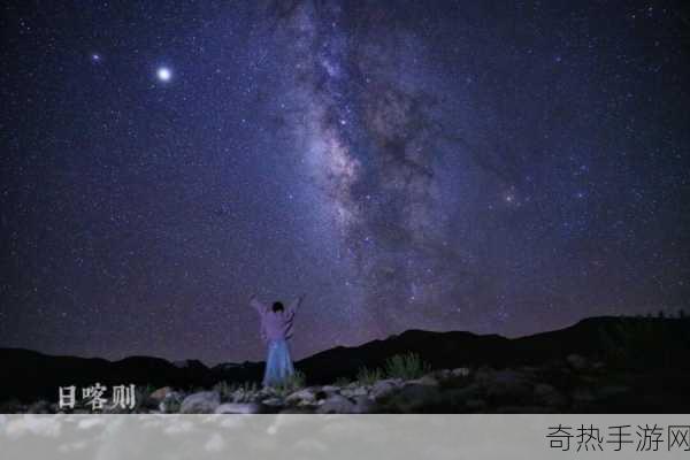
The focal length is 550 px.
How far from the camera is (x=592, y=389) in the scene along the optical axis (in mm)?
6570

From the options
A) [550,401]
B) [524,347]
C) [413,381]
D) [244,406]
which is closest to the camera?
[550,401]

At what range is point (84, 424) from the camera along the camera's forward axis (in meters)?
8.07

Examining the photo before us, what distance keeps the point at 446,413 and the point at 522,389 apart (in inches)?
42.9

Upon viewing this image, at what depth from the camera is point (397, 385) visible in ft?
27.9

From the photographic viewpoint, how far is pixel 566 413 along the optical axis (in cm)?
581

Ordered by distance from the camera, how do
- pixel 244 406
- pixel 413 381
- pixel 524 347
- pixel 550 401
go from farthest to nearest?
pixel 524 347
pixel 413 381
pixel 244 406
pixel 550 401

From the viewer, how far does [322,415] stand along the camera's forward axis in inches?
261

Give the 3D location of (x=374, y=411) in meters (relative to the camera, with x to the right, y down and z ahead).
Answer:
(0.36, 2.22, 6.73)

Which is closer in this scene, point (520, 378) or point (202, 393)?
point (520, 378)

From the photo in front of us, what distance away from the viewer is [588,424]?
5.36 meters

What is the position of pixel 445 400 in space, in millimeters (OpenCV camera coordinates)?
(1200, 2037, 6543)

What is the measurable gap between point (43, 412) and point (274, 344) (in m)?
4.40

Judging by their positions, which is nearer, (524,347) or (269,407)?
(269,407)

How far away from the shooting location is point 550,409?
584cm

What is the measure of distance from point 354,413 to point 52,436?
15.0 feet

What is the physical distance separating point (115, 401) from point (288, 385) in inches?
123

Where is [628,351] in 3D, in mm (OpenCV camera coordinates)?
(4186, 1792, 8102)

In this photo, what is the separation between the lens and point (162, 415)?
310 inches

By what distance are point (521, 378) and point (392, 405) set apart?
1758 mm

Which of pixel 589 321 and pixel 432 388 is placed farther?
pixel 589 321

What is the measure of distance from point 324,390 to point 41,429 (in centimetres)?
432

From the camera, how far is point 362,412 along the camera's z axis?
6.76 meters
